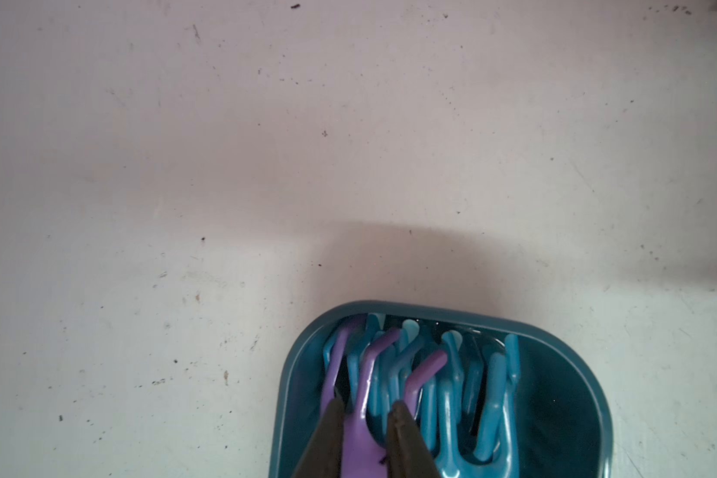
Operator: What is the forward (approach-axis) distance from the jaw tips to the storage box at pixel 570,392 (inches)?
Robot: about 1.7 inches
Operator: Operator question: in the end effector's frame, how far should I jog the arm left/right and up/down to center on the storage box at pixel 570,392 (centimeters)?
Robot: right by 10.9 centimeters; down by 4.3 centimeters
